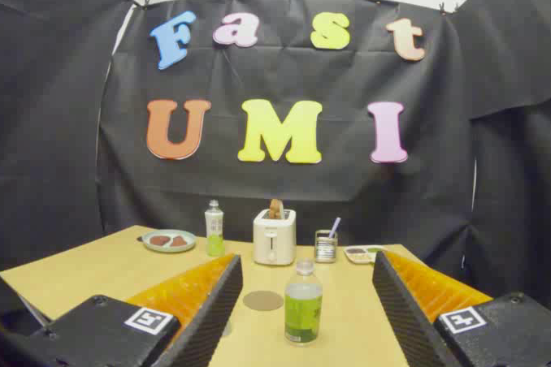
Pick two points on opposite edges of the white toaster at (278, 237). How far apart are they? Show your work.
Real size ≈ 12.9 cm
Endpoints: (253, 237), (295, 237)
Apparent size = 295 − 253 = 42 px
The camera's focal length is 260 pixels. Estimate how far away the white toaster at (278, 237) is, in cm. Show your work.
Depth = focal length × real size ÷ apparent size = 260 × 12.9 ÷ 42 = 79.9 cm
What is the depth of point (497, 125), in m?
0.879
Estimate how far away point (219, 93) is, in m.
1.097
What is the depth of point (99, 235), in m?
0.928
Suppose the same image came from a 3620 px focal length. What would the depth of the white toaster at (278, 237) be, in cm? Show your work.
Depth = focal length × real size ÷ apparent size = 3620 × 12.9 ÷ 42 = 1111.9 cm
